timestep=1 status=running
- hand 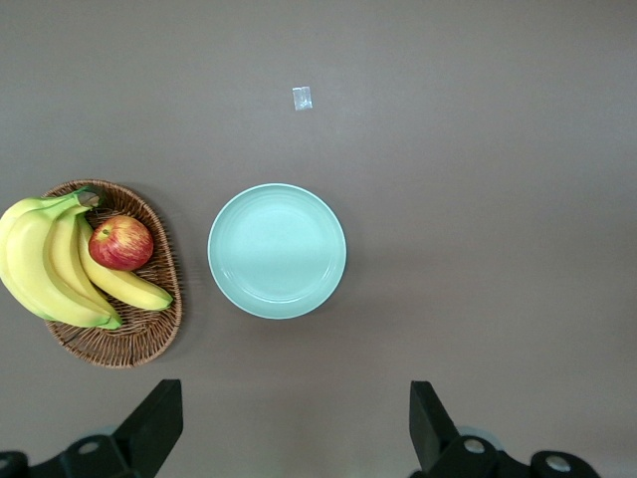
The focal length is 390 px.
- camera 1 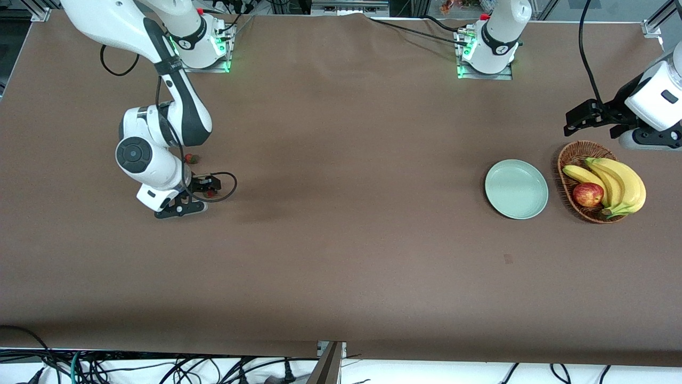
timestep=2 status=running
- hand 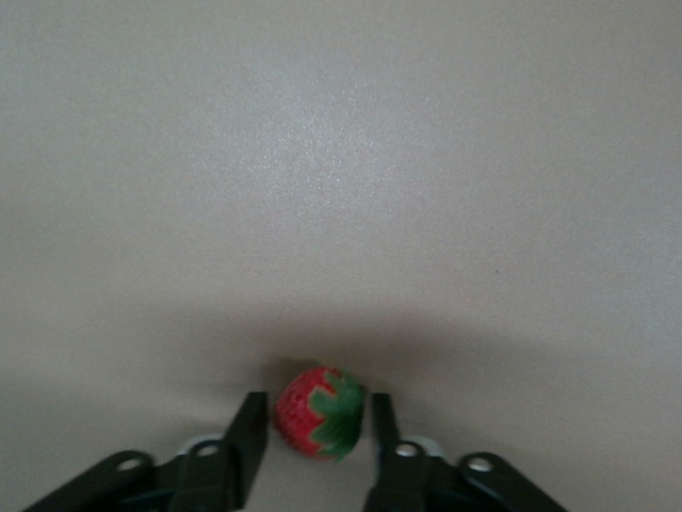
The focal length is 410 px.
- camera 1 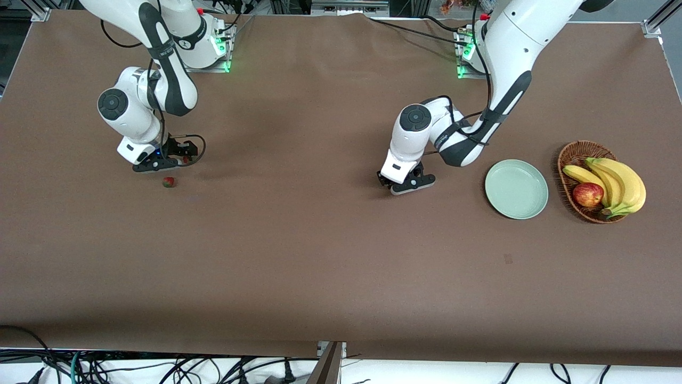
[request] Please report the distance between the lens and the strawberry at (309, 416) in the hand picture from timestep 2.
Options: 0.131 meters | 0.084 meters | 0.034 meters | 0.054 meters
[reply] 0.131 meters
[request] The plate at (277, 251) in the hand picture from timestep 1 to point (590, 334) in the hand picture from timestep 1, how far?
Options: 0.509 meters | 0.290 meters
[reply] 0.509 meters
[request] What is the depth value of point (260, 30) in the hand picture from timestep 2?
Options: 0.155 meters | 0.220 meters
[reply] 0.155 meters
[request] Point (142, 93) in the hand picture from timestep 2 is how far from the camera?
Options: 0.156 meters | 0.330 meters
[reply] 0.156 meters
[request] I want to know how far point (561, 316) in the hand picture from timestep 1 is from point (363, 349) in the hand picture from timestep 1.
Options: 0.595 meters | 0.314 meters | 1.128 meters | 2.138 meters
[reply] 0.314 meters
